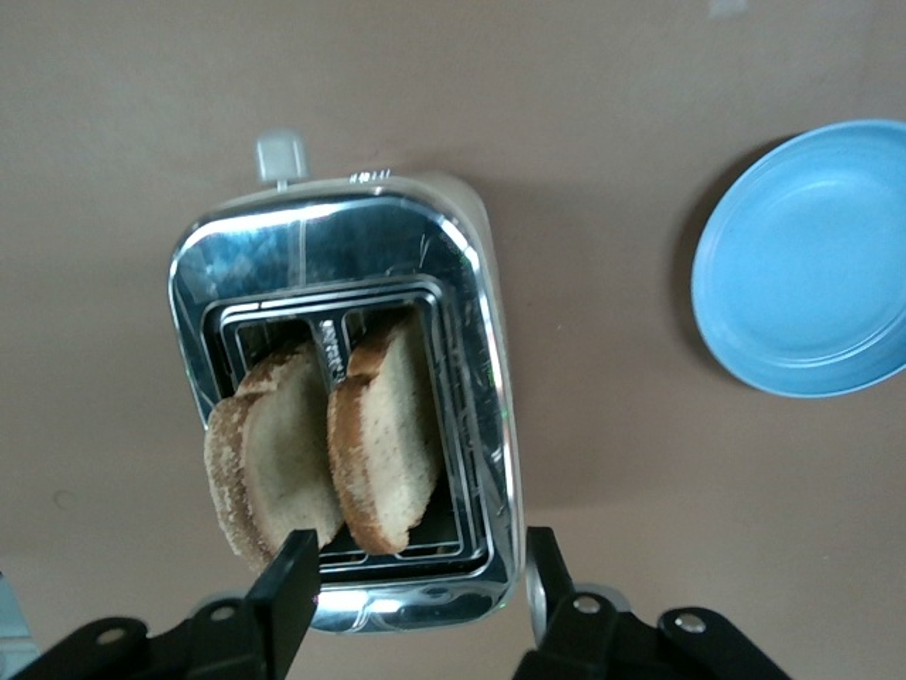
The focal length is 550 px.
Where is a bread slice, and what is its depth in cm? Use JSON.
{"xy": [385, 449], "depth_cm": 24.5}
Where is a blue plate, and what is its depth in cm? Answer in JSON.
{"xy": [800, 255], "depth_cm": 39.9}
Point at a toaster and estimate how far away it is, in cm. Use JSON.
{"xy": [297, 261], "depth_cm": 24.1}
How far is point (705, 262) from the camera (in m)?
0.395
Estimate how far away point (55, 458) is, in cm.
49.7
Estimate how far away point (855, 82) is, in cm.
36.8
